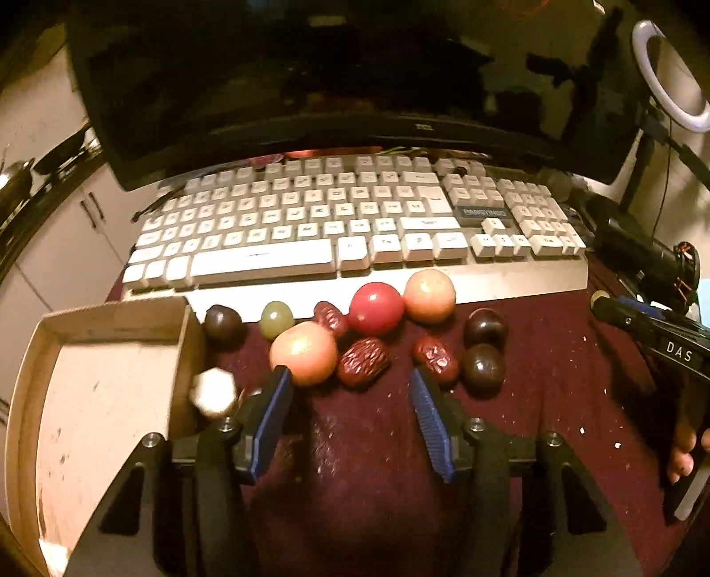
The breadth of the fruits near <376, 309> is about 3.0 centimeters.
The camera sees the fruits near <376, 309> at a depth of 14.7 centimeters.
